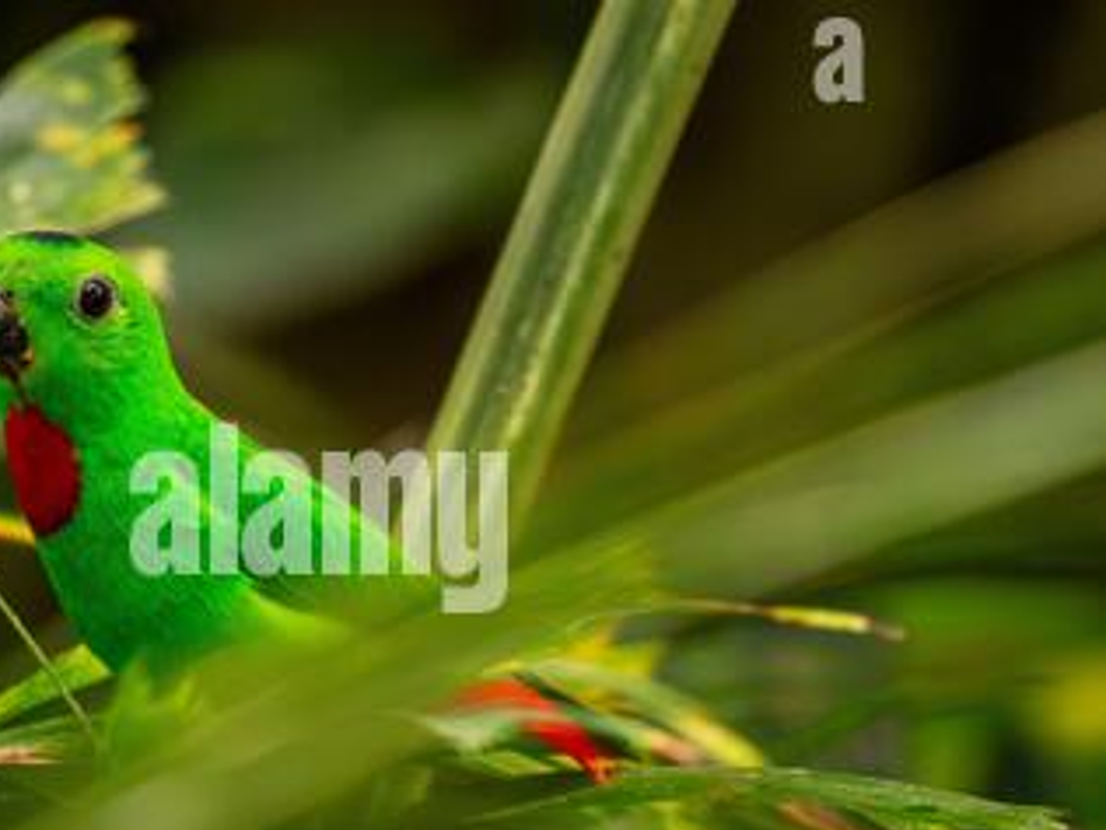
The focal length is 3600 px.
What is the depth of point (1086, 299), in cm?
45.3
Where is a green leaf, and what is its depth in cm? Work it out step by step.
Pixel: (845, 796)
Edge pixels: (509, 810), (1062, 824)
Span in the image = sqrt((1062 - 509)**2 + (824 - 810)**2) = 553 px
Physical span ~ 8.0 cm
Distance = focal length * physical span / span in the image = 3600 * 8.0 / 553 = 52.1 cm
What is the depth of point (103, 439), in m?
0.65
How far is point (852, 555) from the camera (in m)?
0.45
